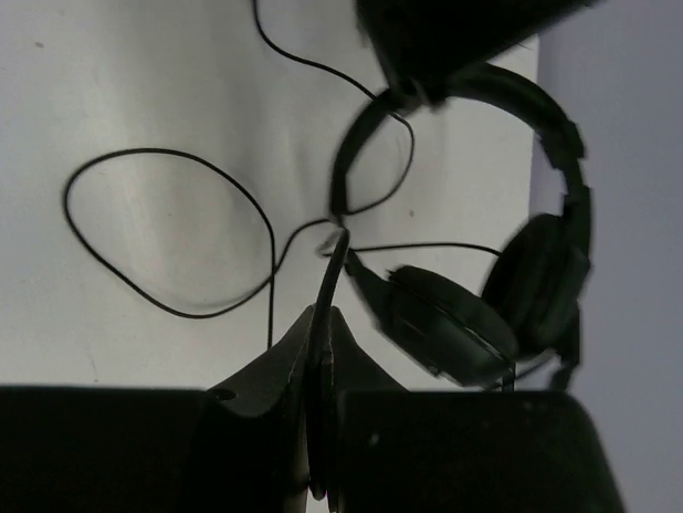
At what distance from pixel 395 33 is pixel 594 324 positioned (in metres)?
0.52

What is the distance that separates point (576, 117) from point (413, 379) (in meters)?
0.37

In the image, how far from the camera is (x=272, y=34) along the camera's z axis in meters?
0.34

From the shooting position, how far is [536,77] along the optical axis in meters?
0.54

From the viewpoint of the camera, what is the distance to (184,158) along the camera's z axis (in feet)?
1.05

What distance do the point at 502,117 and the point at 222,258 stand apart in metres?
0.37

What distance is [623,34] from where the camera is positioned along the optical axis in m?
0.45

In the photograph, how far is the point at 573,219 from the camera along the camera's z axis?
25.9 centimetres

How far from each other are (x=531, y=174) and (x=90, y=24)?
513 millimetres

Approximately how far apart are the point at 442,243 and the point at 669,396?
32.9cm

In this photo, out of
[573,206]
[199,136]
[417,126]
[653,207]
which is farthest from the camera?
[653,207]

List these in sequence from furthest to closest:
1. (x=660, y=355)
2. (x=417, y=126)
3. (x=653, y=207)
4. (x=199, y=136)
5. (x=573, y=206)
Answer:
(x=660, y=355), (x=653, y=207), (x=417, y=126), (x=199, y=136), (x=573, y=206)

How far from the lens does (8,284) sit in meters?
0.28

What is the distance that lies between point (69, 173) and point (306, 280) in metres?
0.21

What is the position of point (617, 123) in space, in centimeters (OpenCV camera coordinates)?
(30.8, -14.9, 48.1)

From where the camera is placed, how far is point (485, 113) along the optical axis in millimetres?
499

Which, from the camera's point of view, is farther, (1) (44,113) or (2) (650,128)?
(2) (650,128)

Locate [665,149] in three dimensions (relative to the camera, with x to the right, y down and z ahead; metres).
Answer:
(0.339, -0.112, 0.451)

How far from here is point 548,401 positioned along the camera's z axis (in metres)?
0.03

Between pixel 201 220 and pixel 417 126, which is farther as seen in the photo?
pixel 417 126

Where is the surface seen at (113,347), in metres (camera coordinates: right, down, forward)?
(-0.172, 0.069, 0.323)

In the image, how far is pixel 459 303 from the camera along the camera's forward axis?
0.768 feet

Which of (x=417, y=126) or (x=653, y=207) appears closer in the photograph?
(x=417, y=126)
